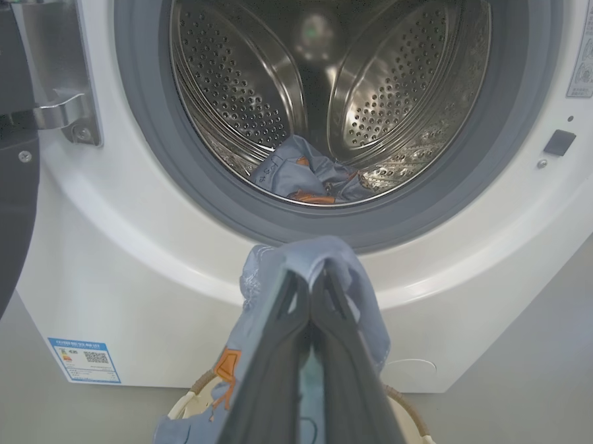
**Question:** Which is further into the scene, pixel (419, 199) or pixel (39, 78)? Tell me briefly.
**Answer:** It's pixel (419, 199).

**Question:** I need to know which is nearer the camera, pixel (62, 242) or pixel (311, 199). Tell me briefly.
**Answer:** That would be pixel (62, 242).

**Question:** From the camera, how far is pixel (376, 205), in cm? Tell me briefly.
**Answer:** Around 36.6 cm.

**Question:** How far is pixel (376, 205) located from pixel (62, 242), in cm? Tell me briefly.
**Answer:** It's about 31.2 cm.

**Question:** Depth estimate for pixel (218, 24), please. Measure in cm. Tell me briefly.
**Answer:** Estimated at 44.9 cm.

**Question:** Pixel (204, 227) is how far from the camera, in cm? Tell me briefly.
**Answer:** Roughly 31.6 cm from the viewpoint.

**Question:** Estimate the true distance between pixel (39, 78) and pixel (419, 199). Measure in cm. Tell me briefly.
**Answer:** Somewhere around 32.9 cm.

